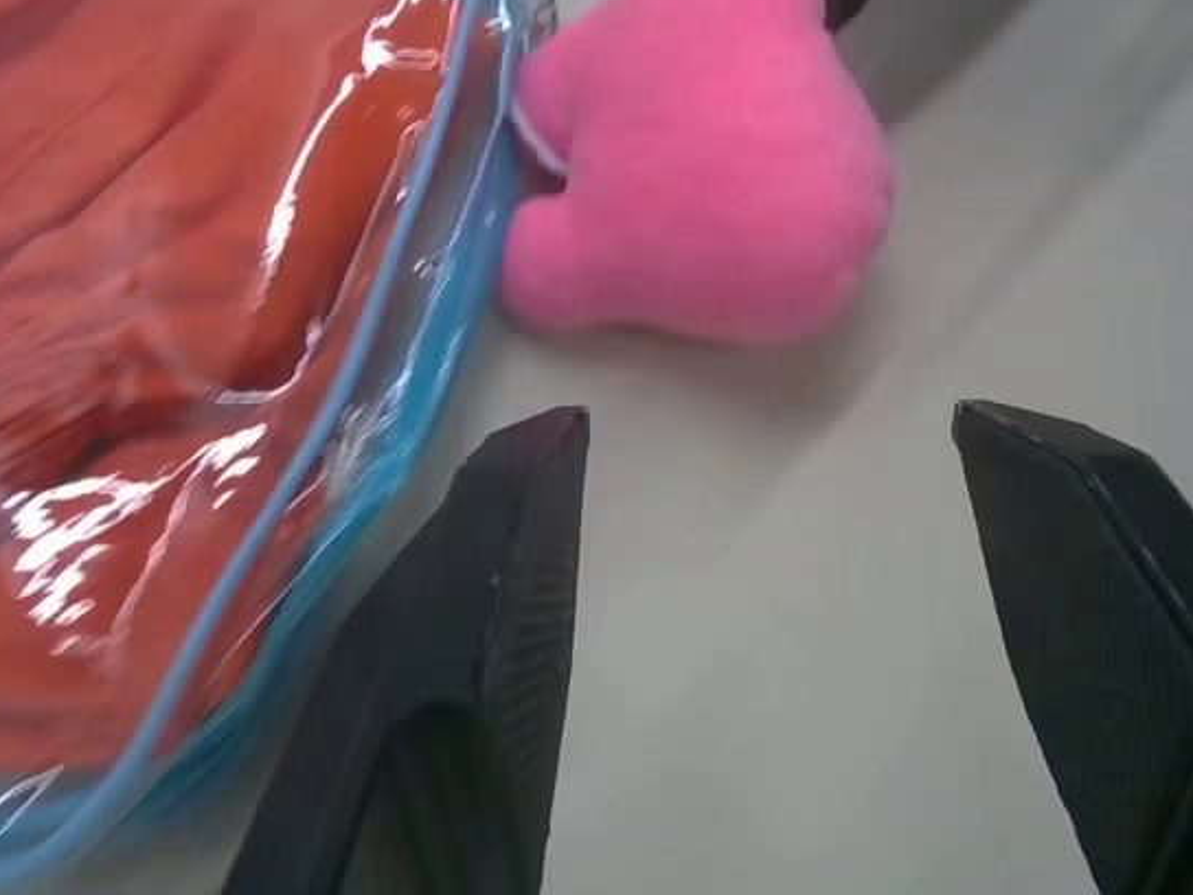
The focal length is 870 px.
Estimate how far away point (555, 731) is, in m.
0.072
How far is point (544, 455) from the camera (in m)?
0.077
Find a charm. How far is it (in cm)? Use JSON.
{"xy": [702, 170], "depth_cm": 17.2}
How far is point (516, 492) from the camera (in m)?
0.071
